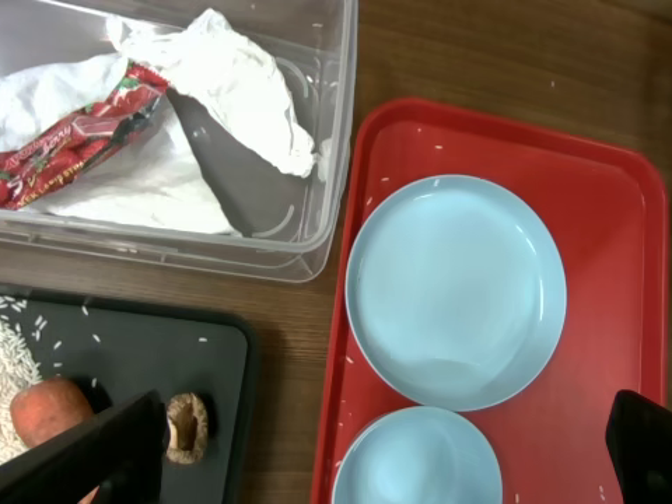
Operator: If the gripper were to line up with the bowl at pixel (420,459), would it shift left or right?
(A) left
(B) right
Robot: (B) right
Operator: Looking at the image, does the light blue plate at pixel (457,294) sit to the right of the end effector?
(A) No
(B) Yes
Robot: (B) Yes
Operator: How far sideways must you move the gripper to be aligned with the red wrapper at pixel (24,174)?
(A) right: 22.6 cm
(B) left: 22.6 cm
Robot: (B) left: 22.6 cm
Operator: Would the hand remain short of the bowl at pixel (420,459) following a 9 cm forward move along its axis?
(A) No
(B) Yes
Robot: (B) Yes
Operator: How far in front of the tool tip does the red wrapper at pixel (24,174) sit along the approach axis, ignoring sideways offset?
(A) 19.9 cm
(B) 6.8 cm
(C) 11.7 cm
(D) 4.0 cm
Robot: (A) 19.9 cm
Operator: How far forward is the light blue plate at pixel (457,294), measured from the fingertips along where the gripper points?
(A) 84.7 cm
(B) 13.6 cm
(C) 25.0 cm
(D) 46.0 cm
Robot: (C) 25.0 cm
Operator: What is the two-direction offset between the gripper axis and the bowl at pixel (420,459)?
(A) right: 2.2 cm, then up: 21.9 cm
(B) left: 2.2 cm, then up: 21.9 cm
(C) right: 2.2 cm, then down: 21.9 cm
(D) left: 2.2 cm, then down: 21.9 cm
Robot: (C) right: 2.2 cm, then down: 21.9 cm
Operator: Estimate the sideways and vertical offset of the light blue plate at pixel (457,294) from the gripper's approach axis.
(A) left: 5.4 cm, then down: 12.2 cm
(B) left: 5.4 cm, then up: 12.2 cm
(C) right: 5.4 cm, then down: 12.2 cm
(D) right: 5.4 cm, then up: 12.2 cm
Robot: (C) right: 5.4 cm, then down: 12.2 cm
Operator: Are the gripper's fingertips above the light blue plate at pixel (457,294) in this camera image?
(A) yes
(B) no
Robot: (B) no
